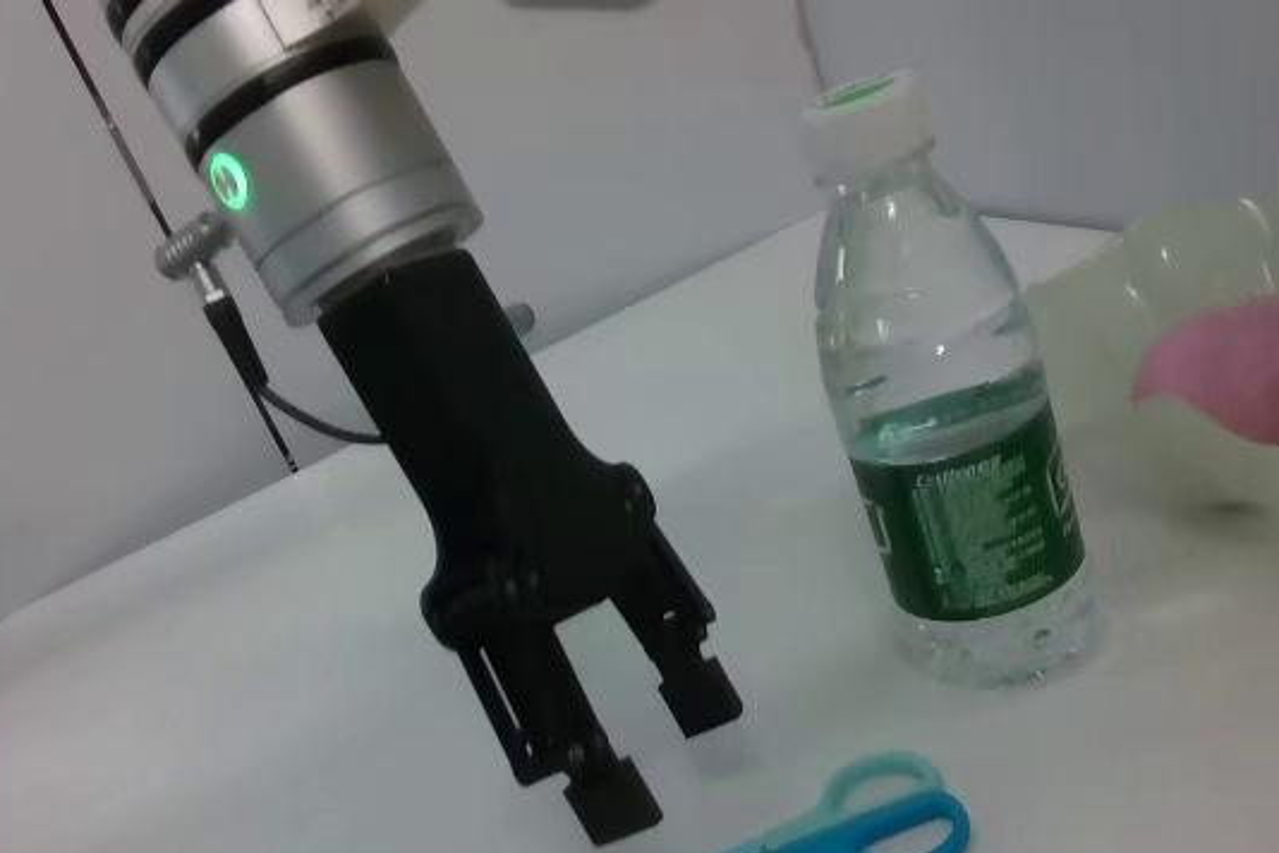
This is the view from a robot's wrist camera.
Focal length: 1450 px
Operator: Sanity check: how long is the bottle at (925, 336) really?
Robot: approx. 18.0 centimeters
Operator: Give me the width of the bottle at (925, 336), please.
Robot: approx. 5.7 centimeters
